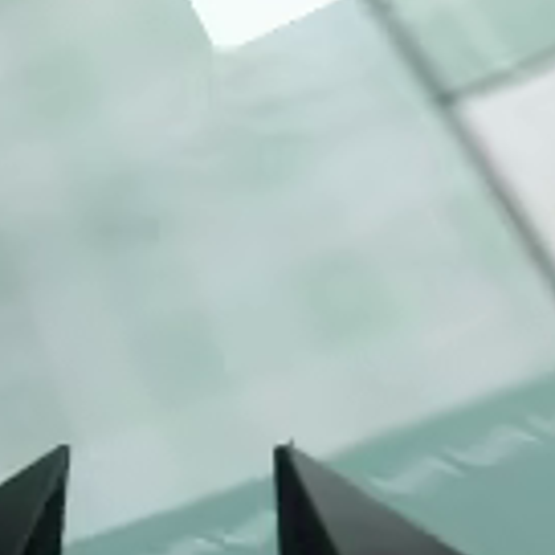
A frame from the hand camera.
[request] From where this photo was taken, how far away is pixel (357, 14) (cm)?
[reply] Approximately 46.9 centimeters.
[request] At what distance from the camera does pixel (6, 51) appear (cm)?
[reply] Approximately 48.9 centimeters.
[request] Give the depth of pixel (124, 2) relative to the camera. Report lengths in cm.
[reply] Approximately 48.9 centimeters.
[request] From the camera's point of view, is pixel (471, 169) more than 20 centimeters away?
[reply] Yes.
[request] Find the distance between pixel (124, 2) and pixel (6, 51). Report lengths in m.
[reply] Approximately 0.068 meters.
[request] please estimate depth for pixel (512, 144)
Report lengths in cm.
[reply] Approximately 43.7 centimeters.
